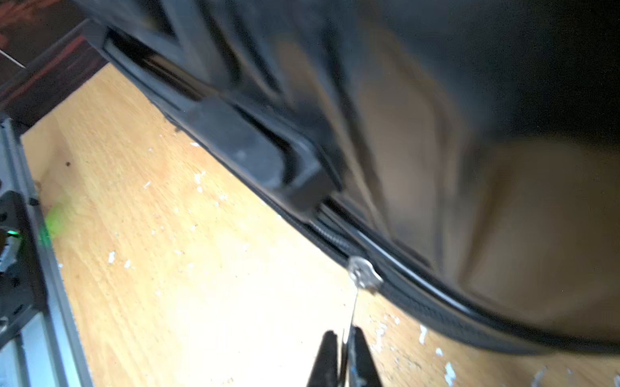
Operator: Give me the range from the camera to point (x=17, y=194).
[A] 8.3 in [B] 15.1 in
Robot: B
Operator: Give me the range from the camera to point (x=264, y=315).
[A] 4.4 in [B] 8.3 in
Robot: B
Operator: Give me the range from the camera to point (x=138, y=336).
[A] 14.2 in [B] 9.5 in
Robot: B
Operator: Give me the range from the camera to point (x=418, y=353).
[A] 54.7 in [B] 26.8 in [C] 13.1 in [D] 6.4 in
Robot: D
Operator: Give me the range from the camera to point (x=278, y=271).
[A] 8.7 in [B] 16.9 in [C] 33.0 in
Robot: A
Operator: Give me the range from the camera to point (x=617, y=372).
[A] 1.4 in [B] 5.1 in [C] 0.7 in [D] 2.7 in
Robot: B
